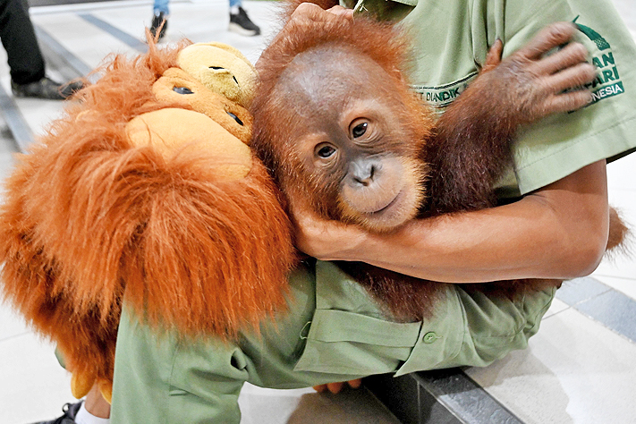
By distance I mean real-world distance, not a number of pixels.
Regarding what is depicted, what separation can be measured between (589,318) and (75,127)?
1082mm

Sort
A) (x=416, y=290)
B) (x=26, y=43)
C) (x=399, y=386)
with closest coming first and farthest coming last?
(x=416, y=290) < (x=399, y=386) < (x=26, y=43)

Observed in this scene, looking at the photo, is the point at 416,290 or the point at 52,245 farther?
the point at 416,290

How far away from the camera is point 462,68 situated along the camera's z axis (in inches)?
33.5

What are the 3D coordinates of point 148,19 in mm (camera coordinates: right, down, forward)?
(-1321, -1498, 4516)

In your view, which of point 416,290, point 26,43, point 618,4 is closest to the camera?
point 416,290

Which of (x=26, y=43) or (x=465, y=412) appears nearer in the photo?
(x=465, y=412)

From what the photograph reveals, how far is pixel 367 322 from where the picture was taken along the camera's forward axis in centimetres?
83

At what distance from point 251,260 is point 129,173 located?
18 cm

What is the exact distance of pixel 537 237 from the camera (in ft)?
2.38

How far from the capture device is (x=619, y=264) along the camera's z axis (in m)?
1.48

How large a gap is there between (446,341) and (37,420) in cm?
88

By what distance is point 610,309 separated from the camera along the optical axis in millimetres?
1265

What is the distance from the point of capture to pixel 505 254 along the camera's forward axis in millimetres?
744

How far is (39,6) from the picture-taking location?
5.06m

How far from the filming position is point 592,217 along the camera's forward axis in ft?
2.39

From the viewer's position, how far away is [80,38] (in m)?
3.80

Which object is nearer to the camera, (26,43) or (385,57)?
(385,57)

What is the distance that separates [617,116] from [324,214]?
384 millimetres

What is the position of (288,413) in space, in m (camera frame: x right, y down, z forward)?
(-0.06, 0.40, 1.15)

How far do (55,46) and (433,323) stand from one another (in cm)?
348

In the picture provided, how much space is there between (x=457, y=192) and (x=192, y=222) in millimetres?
359

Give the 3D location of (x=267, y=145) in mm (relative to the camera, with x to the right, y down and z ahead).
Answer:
(-70, -92, 799)
